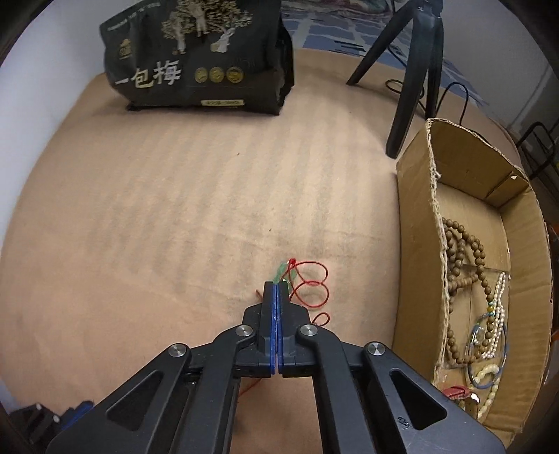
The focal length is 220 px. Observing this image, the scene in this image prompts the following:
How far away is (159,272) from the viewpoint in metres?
0.133

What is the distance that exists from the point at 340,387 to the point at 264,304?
0.058 m

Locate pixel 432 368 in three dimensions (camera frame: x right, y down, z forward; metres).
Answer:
(0.065, 0.057, 0.057)

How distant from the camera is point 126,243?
0.464ft

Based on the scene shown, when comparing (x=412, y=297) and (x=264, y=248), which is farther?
(x=264, y=248)

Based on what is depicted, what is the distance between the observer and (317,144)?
0.567ft

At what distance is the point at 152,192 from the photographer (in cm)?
15.8

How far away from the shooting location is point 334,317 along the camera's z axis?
0.397ft

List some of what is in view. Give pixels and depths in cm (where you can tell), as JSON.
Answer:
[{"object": "green pendant", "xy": [282, 272], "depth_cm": 13.3}, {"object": "blue-rimmed bangle", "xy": [505, 349]}, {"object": "pale pearl strand", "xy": [497, 297]}, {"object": "black tripod", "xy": [412, 70]}, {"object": "cardboard box", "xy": [412, 210], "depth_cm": 11.4}, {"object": "brown bead strand", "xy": [467, 244]}]

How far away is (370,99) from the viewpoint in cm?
20.5

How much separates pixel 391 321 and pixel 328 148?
0.475ft

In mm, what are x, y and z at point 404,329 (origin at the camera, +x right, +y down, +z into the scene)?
(76, 57, 100)

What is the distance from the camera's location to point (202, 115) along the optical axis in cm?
19.3

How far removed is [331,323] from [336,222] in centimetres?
6.8

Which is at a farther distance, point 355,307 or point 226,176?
point 226,176

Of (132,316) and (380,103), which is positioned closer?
(132,316)

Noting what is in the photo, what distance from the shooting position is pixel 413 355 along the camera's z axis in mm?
79

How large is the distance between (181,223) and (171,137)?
102 mm
